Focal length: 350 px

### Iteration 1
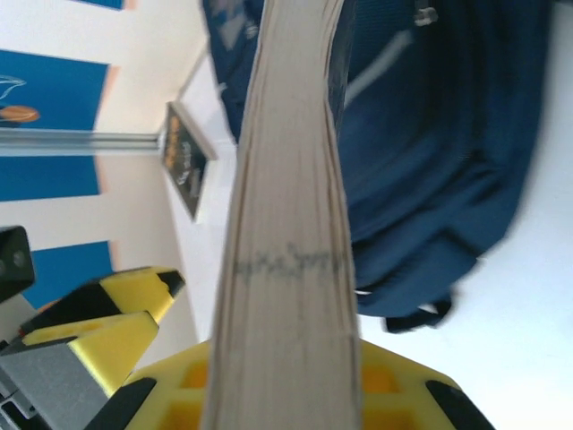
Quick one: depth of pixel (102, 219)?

782 mm

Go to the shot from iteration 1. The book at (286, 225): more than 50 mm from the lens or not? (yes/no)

yes

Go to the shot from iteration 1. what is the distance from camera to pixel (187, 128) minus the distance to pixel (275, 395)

580 mm


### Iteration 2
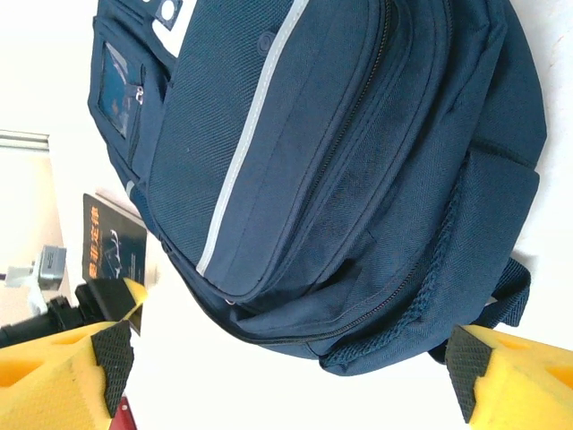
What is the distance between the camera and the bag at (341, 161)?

179 mm

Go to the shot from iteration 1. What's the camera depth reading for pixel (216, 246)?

619 mm

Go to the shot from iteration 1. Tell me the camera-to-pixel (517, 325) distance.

238 mm

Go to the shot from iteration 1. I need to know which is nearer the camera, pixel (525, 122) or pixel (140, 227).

pixel (525, 122)

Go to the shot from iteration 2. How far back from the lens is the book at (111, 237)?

515 mm

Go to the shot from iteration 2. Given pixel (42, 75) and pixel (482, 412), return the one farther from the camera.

pixel (42, 75)

